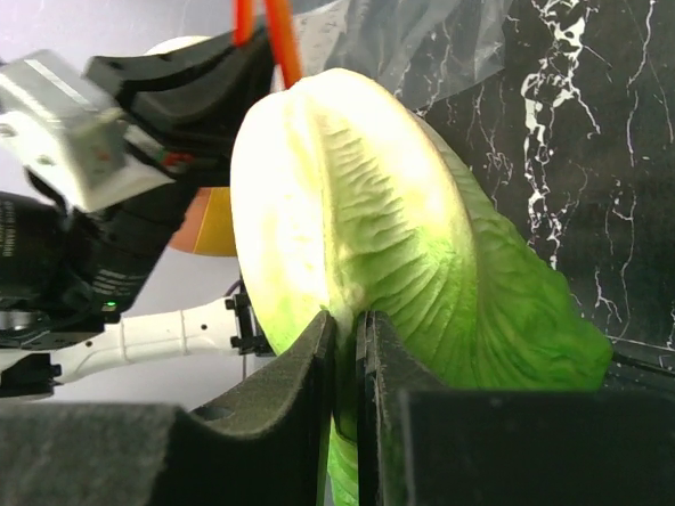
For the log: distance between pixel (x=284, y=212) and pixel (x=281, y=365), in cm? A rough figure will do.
Roughly 7 cm in a straight line.
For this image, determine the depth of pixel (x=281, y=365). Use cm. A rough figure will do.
Its depth is about 10 cm.
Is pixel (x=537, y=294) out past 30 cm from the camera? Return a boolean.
False
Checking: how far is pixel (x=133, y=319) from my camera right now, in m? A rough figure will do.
It's about 0.57 m away.
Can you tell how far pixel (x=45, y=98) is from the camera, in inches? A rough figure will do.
8 in, roughly.
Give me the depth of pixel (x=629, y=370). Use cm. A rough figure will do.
Looks like 35 cm.
